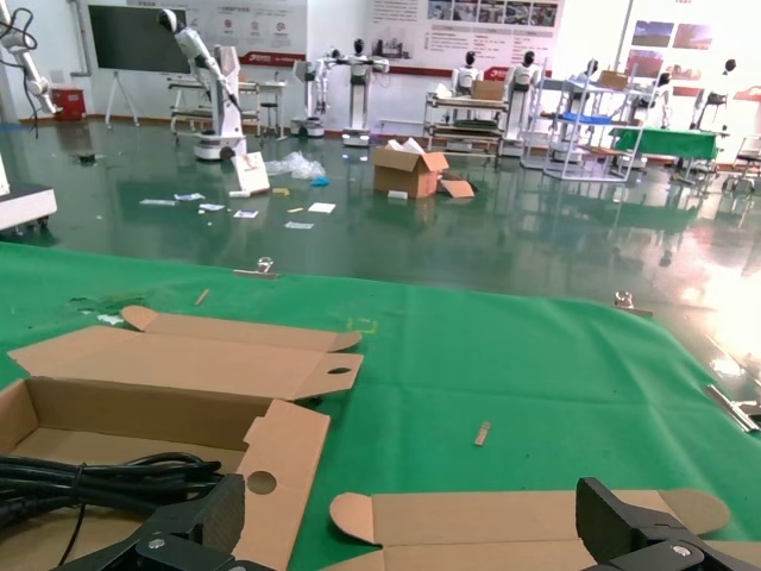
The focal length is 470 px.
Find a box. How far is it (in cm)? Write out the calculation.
Position in the image: (402, 171)
Endpoints: (375, 171), (438, 176)
Size in the image = √((438 - 375)² + (176 - 171)²) = 63 px
Actual size ≈ 57.0 cm
Depth = focal length × actual size / size in the image = 470 × 57.0 / 63 = 425.2 cm
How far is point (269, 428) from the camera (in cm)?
35.4
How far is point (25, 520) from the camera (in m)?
0.322
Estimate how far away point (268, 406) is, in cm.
39.3
